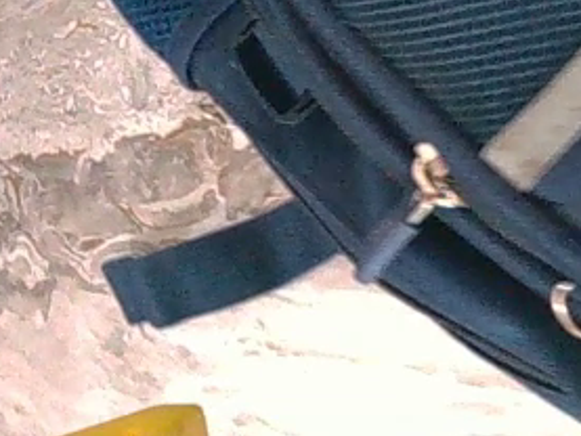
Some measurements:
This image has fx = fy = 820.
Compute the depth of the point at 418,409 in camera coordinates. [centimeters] It's 23.7 cm away.
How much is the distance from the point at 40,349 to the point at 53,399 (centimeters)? That's roughly 2.1 cm.
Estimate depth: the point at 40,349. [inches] 13.9 in or so.
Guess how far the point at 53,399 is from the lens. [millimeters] I'd estimate 349 mm.
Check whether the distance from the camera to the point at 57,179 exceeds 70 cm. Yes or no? No.
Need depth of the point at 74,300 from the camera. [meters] Roughly 0.337 m from the viewpoint.
